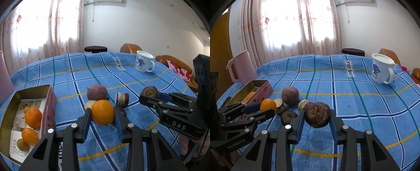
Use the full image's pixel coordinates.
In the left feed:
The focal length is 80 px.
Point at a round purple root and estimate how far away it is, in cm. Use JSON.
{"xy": [96, 92], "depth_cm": 16.4}
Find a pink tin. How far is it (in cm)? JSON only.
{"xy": [49, 105], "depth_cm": 13.4}
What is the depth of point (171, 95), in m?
0.126
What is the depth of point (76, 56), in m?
0.338
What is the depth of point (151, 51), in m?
2.025
